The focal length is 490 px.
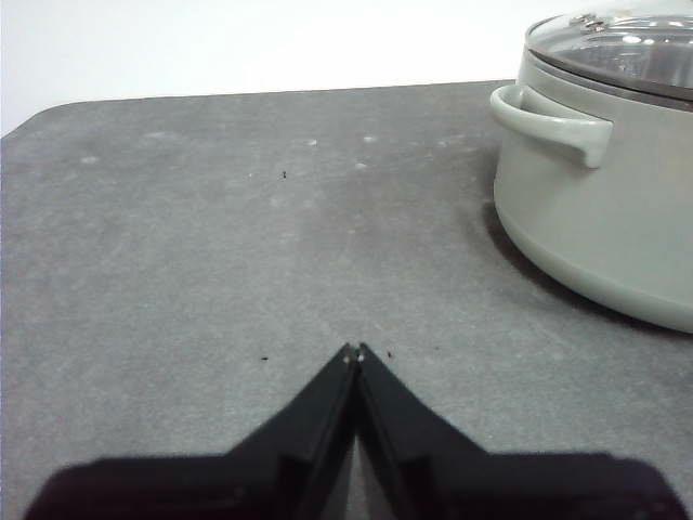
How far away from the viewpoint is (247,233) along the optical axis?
39.3 cm

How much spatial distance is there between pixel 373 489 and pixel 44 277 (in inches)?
13.27

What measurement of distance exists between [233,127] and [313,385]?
0.539 m

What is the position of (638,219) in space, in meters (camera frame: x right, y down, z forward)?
(0.142, -0.021, 0.248)

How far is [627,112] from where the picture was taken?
23.3 centimetres

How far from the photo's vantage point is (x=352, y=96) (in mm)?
677

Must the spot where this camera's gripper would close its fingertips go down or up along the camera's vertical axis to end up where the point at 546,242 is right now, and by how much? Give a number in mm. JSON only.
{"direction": "up", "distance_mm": 38}

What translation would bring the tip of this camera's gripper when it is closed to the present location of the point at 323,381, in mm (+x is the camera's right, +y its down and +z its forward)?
(-7, -1, -27)

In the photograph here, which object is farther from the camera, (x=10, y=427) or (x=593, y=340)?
(x=593, y=340)

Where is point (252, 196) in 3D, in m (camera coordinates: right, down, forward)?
(-0.092, -0.058, 0.444)

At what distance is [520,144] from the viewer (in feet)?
0.984

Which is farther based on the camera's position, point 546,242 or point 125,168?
point 125,168

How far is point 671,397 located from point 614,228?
9.1 centimetres

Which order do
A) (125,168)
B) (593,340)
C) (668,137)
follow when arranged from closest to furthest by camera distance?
(668,137) < (593,340) < (125,168)

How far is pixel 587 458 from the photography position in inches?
2.22

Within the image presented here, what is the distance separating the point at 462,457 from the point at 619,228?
0.784 ft

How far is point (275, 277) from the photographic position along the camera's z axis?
344mm

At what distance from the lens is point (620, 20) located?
363 millimetres

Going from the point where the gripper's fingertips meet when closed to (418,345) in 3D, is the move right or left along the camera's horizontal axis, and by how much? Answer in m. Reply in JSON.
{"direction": "right", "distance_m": 0.038}

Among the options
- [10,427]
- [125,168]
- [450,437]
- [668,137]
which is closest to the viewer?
[450,437]

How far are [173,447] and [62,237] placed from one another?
0.790 feet

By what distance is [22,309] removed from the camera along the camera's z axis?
32.2 centimetres

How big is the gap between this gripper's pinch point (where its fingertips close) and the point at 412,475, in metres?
0.068

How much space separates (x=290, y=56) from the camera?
690 mm

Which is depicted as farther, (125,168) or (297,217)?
(125,168)

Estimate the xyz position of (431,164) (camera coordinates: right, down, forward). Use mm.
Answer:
(77, -97, 492)

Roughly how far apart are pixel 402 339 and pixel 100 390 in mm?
169
